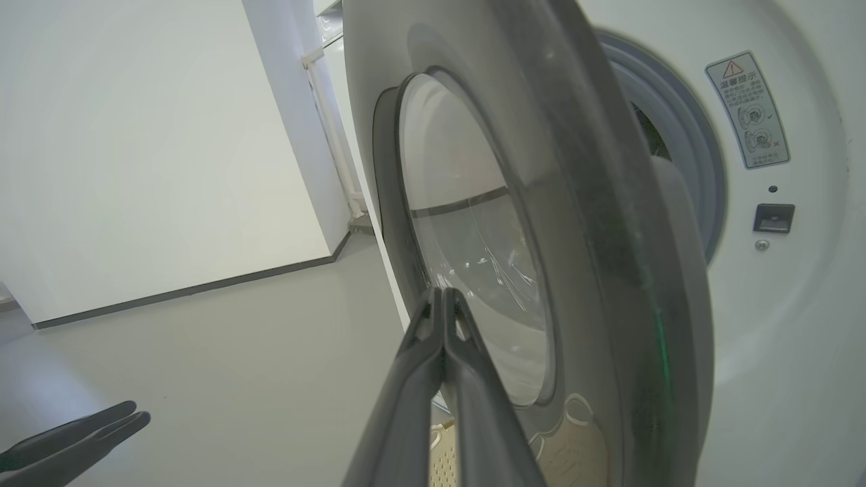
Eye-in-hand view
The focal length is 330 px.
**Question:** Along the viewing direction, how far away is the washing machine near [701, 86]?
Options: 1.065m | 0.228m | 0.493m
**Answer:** 0.228m

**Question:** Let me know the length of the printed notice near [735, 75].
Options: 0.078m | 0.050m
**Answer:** 0.078m

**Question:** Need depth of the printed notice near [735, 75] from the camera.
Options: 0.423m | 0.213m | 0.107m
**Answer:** 0.213m

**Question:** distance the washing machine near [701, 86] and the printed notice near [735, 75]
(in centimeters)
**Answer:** 1.9cm

